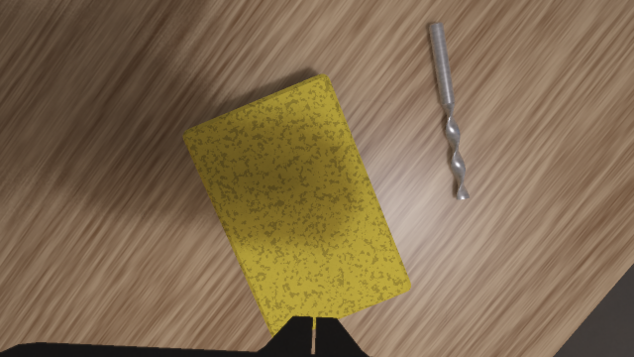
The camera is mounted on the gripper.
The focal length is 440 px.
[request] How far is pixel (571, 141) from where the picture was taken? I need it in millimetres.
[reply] 236
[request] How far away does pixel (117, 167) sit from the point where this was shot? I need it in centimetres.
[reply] 23.1
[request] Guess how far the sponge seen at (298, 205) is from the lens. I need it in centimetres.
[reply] 20.9
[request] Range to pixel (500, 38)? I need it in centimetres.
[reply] 22.8
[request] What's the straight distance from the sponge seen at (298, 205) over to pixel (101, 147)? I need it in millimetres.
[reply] 109
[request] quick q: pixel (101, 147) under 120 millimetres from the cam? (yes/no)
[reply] No
